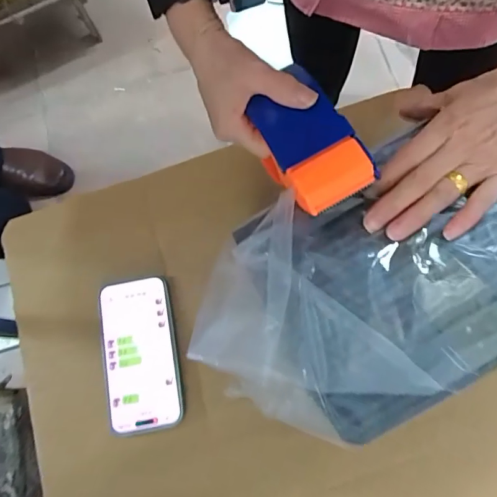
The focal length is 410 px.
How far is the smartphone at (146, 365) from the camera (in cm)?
43.6
